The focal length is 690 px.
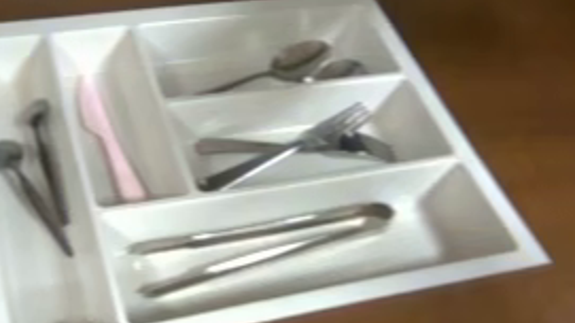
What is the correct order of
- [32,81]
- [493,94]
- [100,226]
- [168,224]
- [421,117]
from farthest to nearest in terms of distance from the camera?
[493,94] → [421,117] → [32,81] → [168,224] → [100,226]

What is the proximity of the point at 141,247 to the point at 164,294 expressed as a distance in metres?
0.044

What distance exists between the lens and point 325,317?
0.559 m

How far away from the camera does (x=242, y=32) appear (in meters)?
0.699

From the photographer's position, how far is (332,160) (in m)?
0.663

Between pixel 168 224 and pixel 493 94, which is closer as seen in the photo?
pixel 168 224

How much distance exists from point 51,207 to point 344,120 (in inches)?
11.51

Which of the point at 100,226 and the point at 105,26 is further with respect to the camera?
the point at 105,26

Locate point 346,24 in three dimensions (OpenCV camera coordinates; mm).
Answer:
(56, -140, 746)

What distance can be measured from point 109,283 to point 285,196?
17.0cm

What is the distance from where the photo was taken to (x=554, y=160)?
748 millimetres

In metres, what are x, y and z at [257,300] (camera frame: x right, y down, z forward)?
(-0.025, 0.109, 0.545)

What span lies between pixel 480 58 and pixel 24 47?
494 mm

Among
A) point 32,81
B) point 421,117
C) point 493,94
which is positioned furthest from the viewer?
point 493,94

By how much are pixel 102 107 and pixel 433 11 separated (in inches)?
16.60

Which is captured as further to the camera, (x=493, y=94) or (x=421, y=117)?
(x=493, y=94)

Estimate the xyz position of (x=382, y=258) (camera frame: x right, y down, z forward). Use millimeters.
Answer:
(76, 82, 608)

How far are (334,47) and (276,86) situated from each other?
0.085m

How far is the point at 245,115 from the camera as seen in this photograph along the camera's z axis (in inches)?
25.19

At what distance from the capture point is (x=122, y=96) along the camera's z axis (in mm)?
636

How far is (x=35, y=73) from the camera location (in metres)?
0.610

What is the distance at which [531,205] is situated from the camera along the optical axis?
70.1 centimetres

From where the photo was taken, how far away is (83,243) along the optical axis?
51.3 cm
